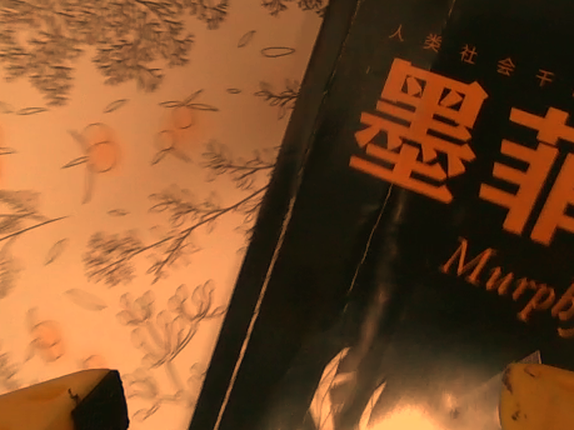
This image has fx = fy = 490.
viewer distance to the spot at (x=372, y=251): 4.6 inches
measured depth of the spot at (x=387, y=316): 4.6 inches
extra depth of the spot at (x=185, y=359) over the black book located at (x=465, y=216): 1.8 inches
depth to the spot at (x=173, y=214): 5.8 inches
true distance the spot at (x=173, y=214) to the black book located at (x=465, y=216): 3.3 inches
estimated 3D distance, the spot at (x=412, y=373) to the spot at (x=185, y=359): 2.8 inches
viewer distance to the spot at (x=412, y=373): 4.7 inches
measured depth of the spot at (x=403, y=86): 4.3 inches
